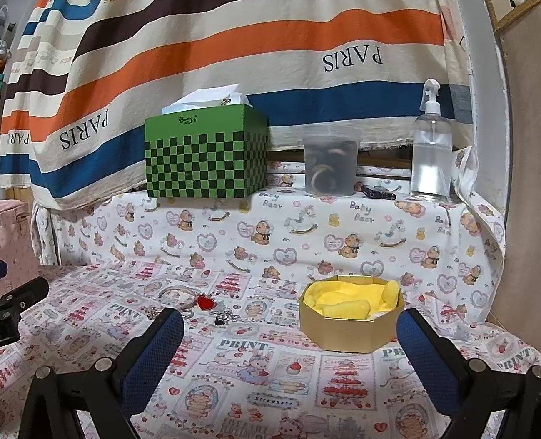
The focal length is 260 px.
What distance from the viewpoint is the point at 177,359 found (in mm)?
225

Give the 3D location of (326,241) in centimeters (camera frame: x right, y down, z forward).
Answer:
(8.2, 3.2, 36.8)

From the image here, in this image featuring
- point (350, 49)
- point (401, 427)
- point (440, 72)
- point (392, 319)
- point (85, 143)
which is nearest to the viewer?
point (401, 427)

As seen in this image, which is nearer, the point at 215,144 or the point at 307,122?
the point at 215,144

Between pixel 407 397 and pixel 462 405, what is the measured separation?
0.17 m

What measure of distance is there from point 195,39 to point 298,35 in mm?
202

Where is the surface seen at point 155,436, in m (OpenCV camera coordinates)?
(-0.095, 0.164, 0.129)

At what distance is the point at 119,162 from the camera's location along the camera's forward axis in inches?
16.67

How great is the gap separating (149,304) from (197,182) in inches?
7.56

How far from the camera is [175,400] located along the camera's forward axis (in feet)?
0.55

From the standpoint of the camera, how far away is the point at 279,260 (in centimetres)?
39.1

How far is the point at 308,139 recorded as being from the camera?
1.209ft

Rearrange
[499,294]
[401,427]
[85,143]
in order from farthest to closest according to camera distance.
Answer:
1. [85,143]
2. [499,294]
3. [401,427]

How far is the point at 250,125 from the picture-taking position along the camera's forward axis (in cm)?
36.1

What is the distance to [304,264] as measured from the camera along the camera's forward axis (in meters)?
0.38

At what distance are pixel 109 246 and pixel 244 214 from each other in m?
0.34

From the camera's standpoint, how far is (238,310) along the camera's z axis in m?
0.33

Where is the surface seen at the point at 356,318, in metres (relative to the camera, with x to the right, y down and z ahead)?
(0.085, 0.098, 0.229)

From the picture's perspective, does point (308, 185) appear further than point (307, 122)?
No

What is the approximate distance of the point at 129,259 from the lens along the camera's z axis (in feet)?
1.55

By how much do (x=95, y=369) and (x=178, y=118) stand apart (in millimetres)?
362

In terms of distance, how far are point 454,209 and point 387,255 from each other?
128 millimetres

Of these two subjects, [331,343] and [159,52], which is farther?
[159,52]
